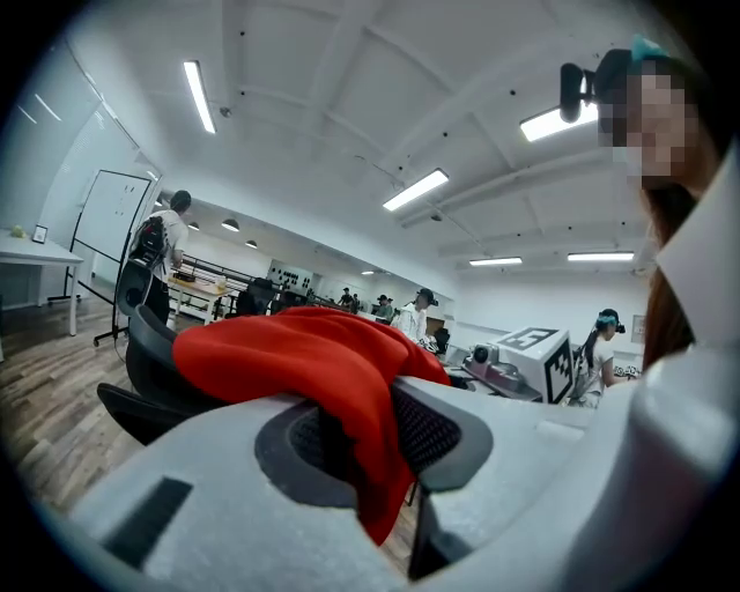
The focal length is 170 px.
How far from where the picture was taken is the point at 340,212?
12.640 feet

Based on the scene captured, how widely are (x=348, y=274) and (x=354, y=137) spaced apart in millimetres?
4195

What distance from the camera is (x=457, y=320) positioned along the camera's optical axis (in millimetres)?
5818

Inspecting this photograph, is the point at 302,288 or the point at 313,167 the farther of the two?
the point at 302,288

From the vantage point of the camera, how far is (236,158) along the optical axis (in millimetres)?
2624

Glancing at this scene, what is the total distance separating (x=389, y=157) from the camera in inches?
107.12

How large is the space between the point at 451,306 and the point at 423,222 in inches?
130.17

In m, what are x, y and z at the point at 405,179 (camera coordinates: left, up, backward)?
(-0.701, 2.295, -3.146)

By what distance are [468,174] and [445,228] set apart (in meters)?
1.79

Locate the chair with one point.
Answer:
[148, 362]

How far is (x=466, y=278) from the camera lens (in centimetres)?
577.4

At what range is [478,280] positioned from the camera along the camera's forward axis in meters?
5.40

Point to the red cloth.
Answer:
[303, 357]

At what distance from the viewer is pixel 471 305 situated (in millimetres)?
5463

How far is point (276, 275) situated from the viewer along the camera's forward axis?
6118 millimetres

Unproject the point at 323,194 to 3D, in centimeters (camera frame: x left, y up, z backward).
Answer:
(108.8, 224.8, -362.3)

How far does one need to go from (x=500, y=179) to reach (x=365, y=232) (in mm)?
3034

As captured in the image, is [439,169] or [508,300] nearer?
[439,169]

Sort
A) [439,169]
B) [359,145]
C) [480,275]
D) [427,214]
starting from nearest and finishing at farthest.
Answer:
[439,169] < [359,145] < [427,214] < [480,275]
